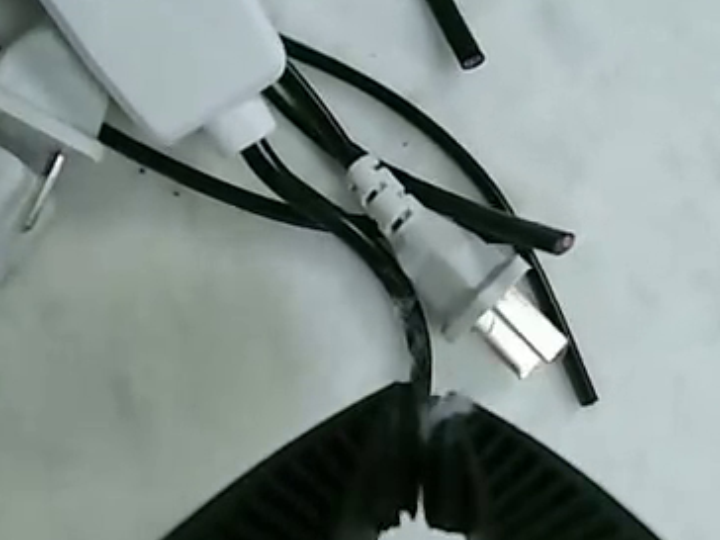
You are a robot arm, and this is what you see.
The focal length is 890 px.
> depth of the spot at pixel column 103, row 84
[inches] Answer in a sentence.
The z-distance from the camera to the spot at pixel column 103, row 84 is 6.7 inches.
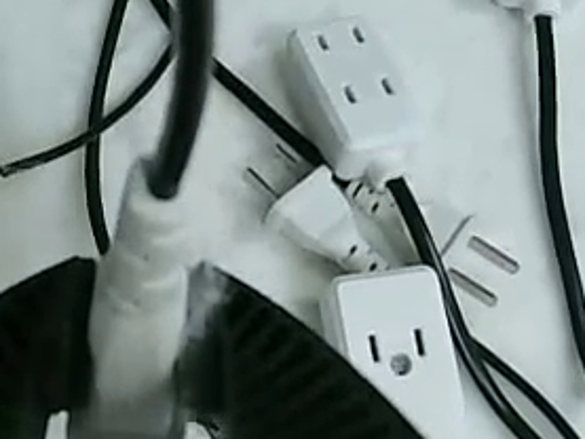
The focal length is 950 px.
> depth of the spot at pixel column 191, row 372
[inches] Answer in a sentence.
The z-distance from the camera to the spot at pixel column 191, row 372 is 5.1 inches.
